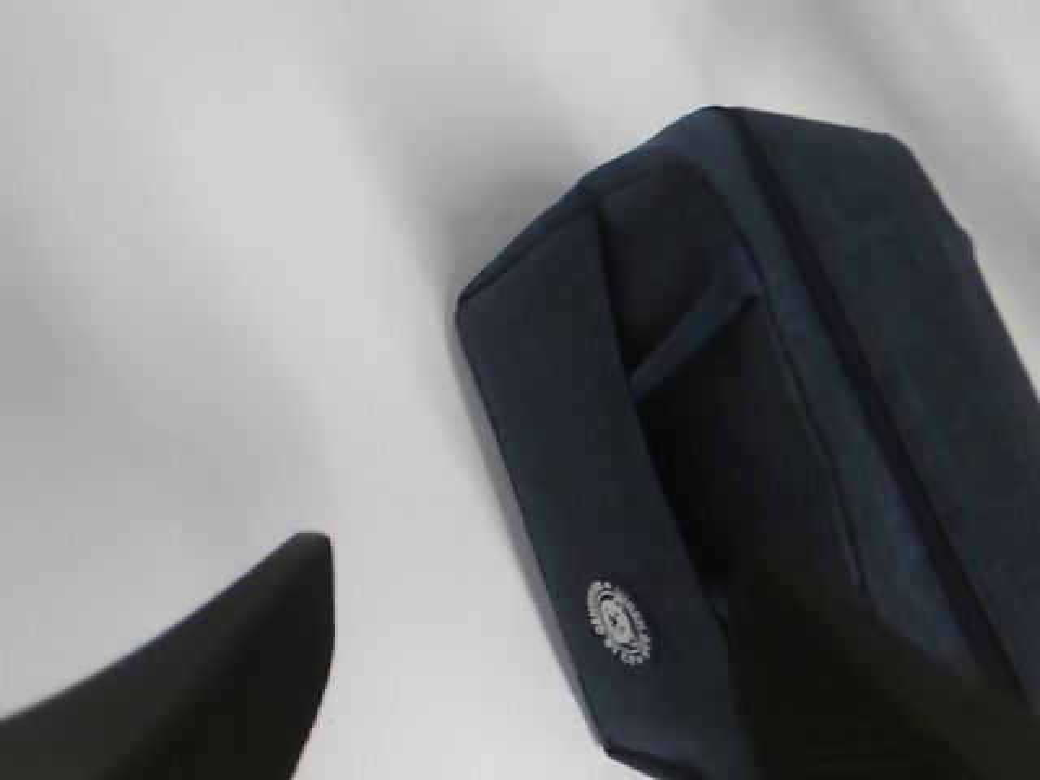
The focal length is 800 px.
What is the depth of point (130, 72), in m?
0.403
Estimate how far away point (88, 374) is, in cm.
36.3
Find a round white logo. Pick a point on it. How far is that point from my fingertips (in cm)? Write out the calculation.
Where the fingertips would meet: at (535, 574), depth: about 12.0 cm
Round white logo: at (618, 621), depth: about 32.4 cm
Forward = object depth - fingertip depth = 32.4 - 12.0 = 20.4 cm
Right of the fingertips: about 3.7 cm
Down from the fingertips: about 7.3 cm
Total distance = sqrt(forward^2 + right^2 + down^2) = sqrt(20.4^2 + 3.7^2 + 7.3^2) = 22.0 cm
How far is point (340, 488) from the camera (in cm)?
38.0
